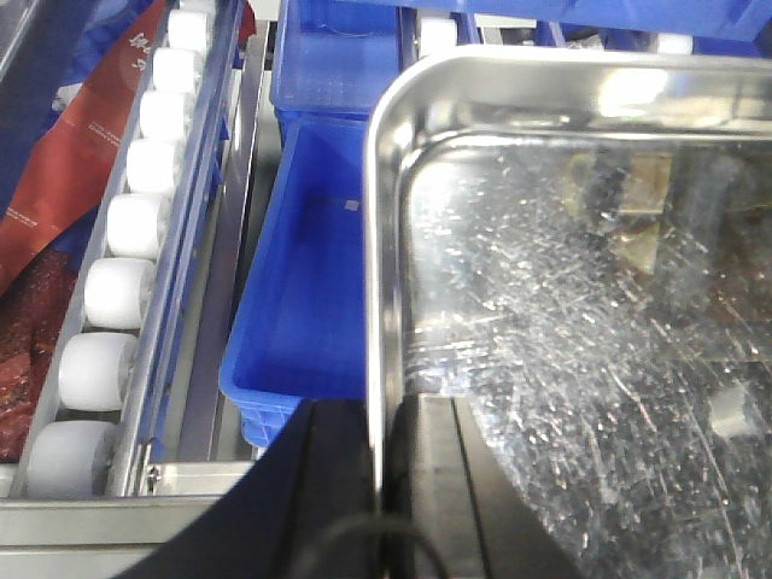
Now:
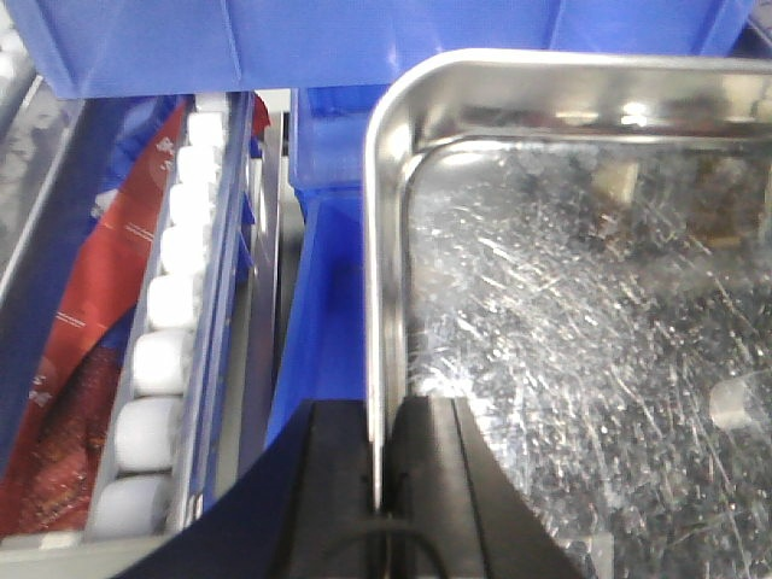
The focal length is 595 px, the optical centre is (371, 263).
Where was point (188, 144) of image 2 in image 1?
[167, 45]
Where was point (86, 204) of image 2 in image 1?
[46, 95]
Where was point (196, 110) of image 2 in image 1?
[178, 7]
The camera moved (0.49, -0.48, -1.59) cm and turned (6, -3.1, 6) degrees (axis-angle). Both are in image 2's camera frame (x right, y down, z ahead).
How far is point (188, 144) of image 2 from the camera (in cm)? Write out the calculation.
In image 1: (167, 45)
Lens distortion: small
Without the rotation = (167, 45) rotated by (-6, 3.1, -6) degrees = (190, 136)
Shift in y = 136 - 144 = -8 px, too small to triangulate
Depth by eye ≈ 41.1 cm
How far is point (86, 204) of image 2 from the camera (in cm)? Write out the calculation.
In image 1: (46, 95)
Lens distortion: small
Without the rotation = (46, 95) rotated by (-6, 3.1, -6) degrees = (81, 195)
Shift in y = 195 - 204 = -9 px, too small to triangulate
Depth by eye ≈ 35.5 cm
